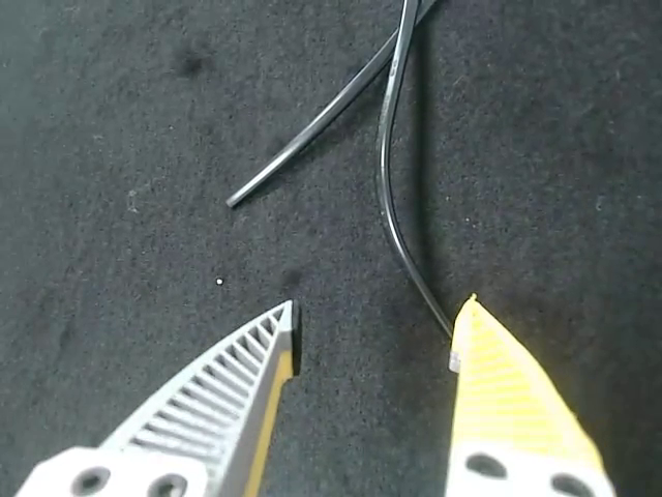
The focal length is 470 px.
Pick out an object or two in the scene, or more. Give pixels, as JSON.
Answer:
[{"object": "loose cord", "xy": [388, 198]}]

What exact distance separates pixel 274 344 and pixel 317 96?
0.340ft

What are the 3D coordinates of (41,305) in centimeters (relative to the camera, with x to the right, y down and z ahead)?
(-11.8, 2.7, 20.1)

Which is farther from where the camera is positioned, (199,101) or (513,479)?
(199,101)

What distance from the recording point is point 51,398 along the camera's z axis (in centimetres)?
18.9

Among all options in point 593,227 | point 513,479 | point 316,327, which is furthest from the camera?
point 316,327

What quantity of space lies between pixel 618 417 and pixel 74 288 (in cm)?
19.6

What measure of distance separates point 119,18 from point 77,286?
12.6cm

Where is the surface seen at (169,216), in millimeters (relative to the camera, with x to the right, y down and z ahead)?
(-60, -10, 188)

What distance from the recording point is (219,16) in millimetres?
201

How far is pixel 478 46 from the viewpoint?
0.158m

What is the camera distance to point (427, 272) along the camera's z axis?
0.148 meters

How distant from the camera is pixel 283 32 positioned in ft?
0.613

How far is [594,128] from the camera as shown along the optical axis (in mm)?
140

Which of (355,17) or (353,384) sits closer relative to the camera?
(353,384)

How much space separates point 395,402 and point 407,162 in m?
0.077

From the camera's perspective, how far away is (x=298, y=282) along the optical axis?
0.534 feet

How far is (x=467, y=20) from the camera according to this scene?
0.161m
